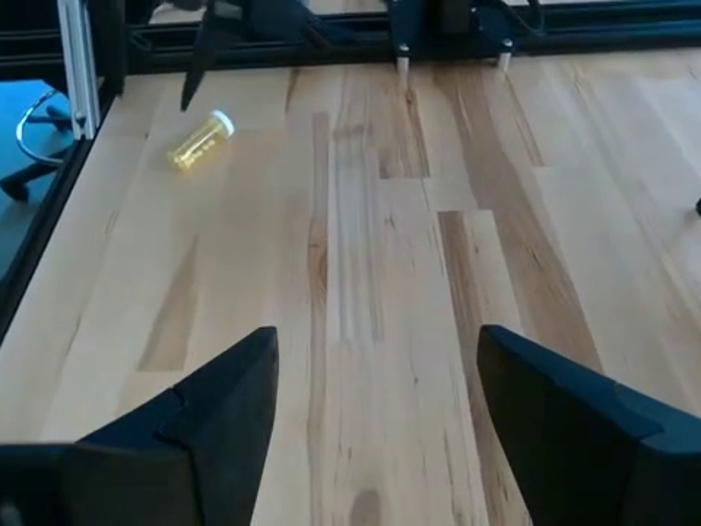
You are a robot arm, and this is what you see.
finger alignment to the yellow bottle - 14.0 cm to the left and 0.7 cm up
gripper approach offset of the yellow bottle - 34.4 cm
